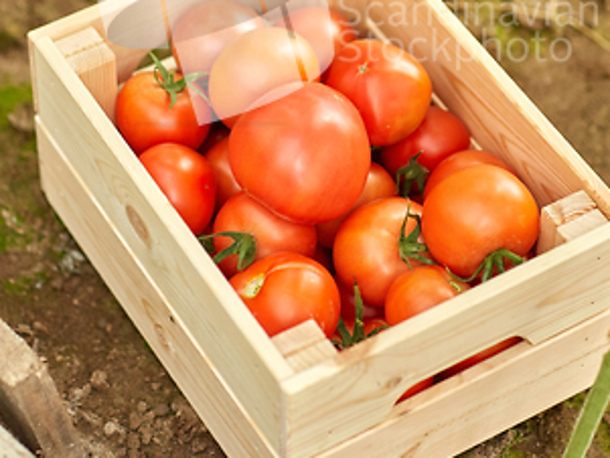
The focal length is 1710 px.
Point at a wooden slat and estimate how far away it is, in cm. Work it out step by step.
Position in the image: (161, 242)
Opposite edges: (35, 47), (278, 440)
Apparent size = √((278 - 35)² + (440 - 47)²) = 462 px
True size ≈ 26.6 cm
Depth = focal length · true size / apparent size = 1710 · 26.6 / 462 = 98.5 cm
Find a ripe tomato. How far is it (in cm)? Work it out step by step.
Position in the image: (302, 155)
Opposite edges: (230, 138), (367, 169)
Apparent size = √((367 - 230)² + (169 - 138)²) = 140 px
True size ≈ 8.2 cm
Depth = focal length · true size / apparent size = 1710 · 8.2 / 140 = 100.2 cm
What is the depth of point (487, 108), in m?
1.07
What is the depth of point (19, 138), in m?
1.24
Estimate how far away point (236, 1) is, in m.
1.13
